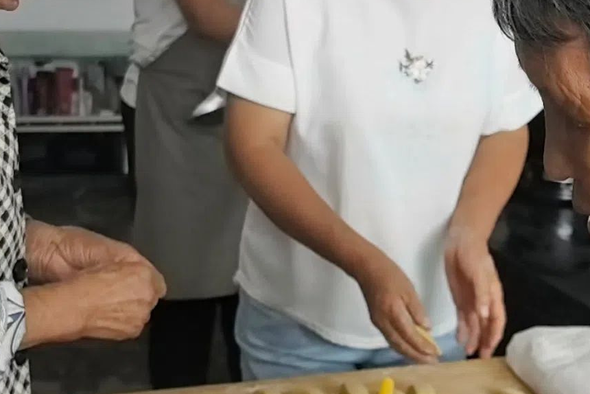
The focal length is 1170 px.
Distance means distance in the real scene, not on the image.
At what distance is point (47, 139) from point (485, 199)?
342 cm

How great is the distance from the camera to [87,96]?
15.6ft

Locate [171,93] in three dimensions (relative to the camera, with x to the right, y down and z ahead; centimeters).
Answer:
(-27, -22, 255)

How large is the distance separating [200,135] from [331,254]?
1.12 metres

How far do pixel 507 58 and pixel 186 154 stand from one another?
1048 millimetres

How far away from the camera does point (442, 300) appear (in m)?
1.72

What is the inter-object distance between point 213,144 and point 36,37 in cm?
251

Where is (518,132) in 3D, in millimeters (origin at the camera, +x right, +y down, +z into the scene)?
(335, -97, 1737)

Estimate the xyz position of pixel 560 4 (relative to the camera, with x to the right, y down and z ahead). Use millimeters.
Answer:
(162, -117, 707)

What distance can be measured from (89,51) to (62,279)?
347cm

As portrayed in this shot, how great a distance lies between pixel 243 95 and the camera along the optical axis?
1.56m

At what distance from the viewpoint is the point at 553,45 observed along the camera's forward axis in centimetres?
72

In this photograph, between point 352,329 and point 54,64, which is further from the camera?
point 54,64

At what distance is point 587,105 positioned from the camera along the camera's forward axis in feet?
2.39

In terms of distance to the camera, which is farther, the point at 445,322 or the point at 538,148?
the point at 538,148

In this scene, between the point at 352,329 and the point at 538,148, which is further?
the point at 538,148

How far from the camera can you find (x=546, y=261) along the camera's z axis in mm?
2107

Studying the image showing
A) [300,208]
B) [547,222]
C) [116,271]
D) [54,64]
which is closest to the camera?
[116,271]

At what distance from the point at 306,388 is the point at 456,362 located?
0.22m

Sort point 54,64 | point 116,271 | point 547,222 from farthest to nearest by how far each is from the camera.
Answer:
point 54,64
point 547,222
point 116,271

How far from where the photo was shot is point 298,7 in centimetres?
155

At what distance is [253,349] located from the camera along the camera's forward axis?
5.62ft

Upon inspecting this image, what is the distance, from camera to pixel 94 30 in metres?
4.96
